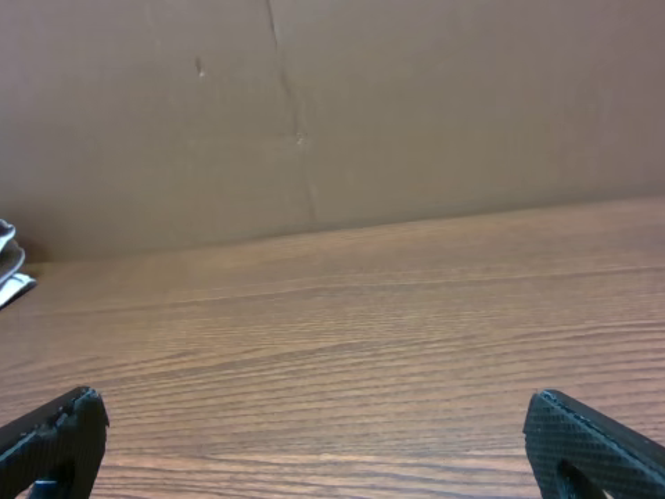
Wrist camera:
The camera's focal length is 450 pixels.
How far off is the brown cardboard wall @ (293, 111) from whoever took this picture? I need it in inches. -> around 22.6 in
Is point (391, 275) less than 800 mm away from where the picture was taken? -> yep
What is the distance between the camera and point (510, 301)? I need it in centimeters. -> around 43.3 cm
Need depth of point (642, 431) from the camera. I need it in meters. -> around 0.290 m
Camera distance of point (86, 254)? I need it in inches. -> around 27.6 in
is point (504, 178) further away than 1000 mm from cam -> nope
